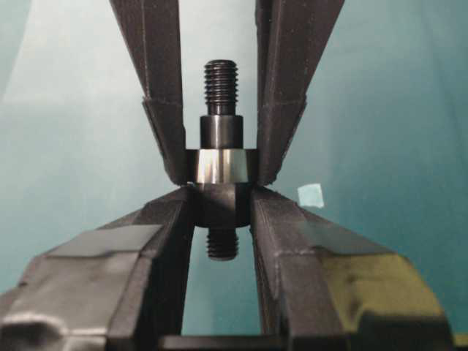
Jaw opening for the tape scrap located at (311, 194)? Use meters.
0.012 m
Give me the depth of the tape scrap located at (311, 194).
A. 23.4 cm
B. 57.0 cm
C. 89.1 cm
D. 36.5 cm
A.
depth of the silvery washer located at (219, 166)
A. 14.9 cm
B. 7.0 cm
A.
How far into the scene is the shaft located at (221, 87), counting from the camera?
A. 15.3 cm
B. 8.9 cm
A.
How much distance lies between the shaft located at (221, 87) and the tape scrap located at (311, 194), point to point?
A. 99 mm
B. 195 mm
A.
